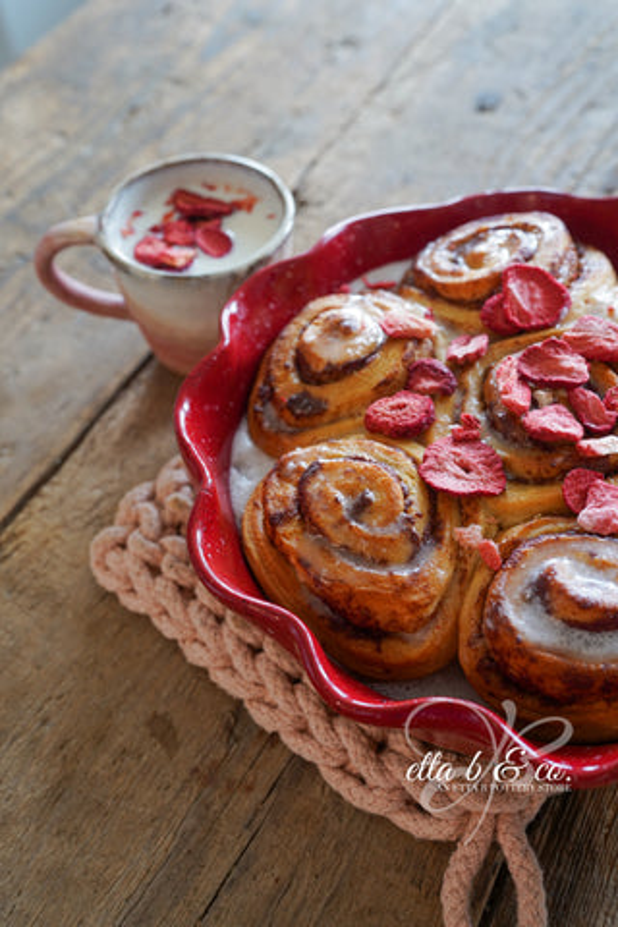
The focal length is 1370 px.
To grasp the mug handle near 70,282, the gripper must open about 3.0 cm.
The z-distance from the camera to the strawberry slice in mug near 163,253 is 59.9 cm.
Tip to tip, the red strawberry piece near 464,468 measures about 3.0 cm.
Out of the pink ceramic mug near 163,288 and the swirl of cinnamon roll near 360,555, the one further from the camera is the pink ceramic mug.
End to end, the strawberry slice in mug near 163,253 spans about 2.6 cm.
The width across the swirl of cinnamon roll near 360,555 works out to 9.3 cm.
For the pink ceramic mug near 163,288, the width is 8.2 cm.
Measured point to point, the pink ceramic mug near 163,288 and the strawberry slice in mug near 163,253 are 2.9 cm apart.
